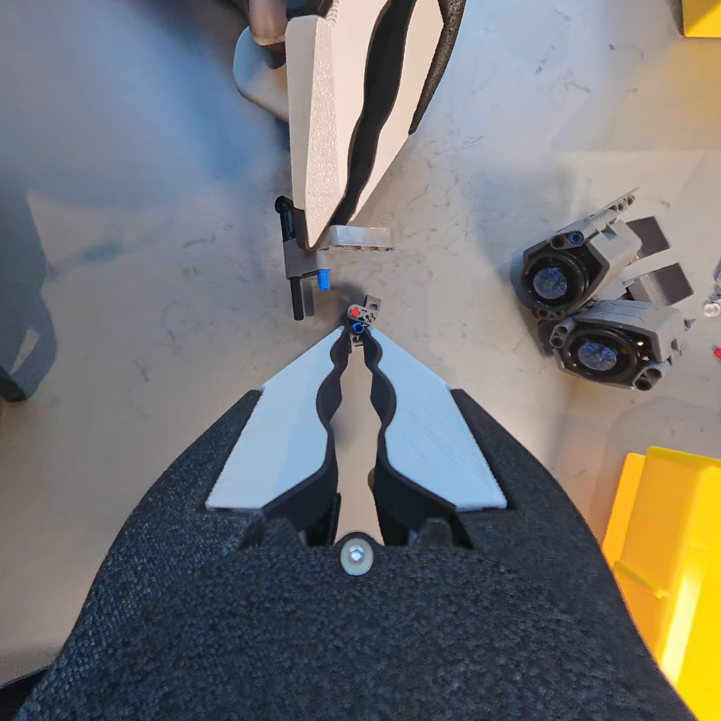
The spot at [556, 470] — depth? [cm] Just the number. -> 18.1
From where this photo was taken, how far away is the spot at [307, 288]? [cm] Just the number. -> 15.4
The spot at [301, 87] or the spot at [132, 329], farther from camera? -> spot at [132, 329]
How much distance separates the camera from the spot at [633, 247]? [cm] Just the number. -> 13.4
